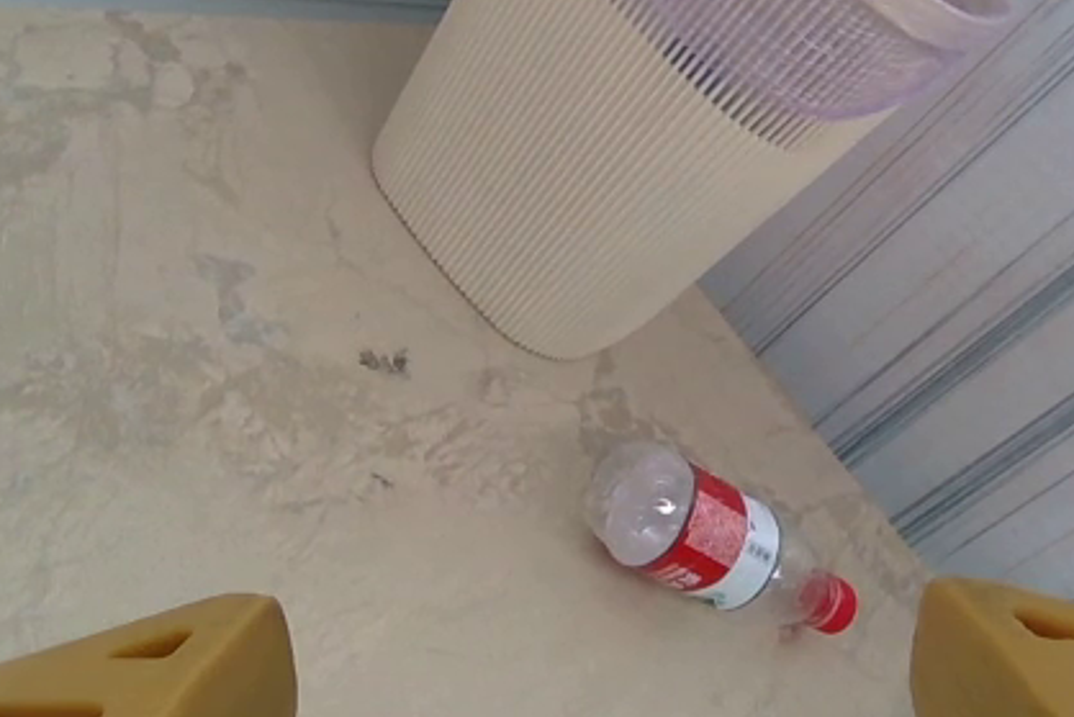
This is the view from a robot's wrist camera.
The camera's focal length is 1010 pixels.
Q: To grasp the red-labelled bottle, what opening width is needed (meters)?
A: 0.058 m.
